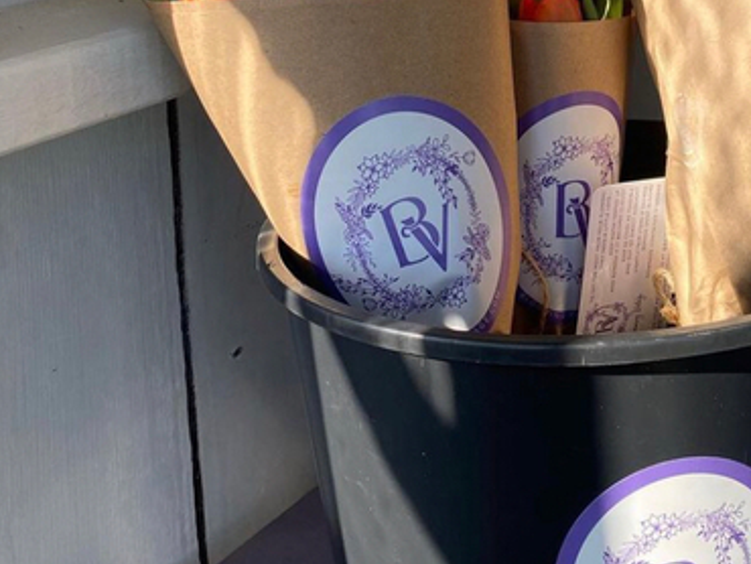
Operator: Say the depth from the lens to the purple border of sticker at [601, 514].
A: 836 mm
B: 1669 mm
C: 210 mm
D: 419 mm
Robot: A
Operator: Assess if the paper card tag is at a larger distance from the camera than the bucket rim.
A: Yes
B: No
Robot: A
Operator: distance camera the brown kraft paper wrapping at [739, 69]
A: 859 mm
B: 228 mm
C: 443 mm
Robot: A
